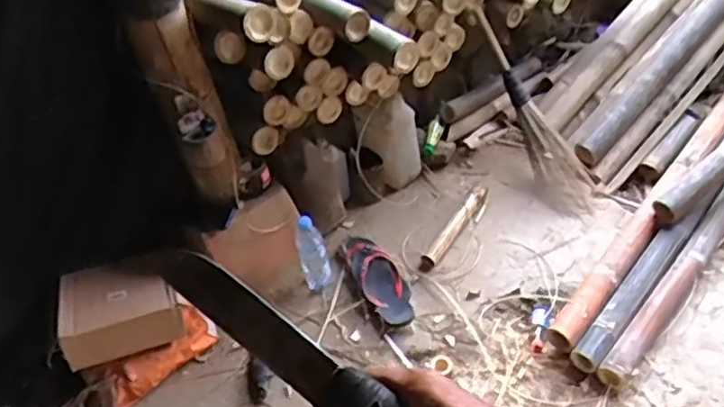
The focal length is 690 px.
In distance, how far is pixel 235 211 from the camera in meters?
1.670

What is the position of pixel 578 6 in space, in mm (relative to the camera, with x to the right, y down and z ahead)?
(686, -622, 2166)

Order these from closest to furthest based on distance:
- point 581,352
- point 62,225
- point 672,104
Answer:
point 581,352, point 62,225, point 672,104

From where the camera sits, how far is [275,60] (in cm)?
149.8

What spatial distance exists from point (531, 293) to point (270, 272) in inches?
26.34

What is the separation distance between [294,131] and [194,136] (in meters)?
0.258

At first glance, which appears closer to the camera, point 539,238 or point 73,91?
point 73,91

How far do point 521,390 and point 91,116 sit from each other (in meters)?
1.158

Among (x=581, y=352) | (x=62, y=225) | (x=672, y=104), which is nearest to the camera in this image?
(x=581, y=352)

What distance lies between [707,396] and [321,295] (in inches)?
37.52

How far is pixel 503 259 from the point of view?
5.822 ft

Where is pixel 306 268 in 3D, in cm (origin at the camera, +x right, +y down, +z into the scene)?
(-13.7, 16.6, 175.7)

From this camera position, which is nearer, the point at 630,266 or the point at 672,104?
the point at 630,266

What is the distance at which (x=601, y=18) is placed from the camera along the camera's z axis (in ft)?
7.279

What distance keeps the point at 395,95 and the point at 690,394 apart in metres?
1.013

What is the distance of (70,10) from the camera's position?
1.484m

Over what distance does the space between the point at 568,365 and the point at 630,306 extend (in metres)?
0.202

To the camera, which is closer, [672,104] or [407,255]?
[407,255]

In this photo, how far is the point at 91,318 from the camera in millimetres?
1567

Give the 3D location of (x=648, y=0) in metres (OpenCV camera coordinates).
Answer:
(0.920, -0.652, 2.174)

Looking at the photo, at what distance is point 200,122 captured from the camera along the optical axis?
153.5cm

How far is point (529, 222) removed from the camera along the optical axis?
1.874m

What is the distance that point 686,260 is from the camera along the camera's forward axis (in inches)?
65.25
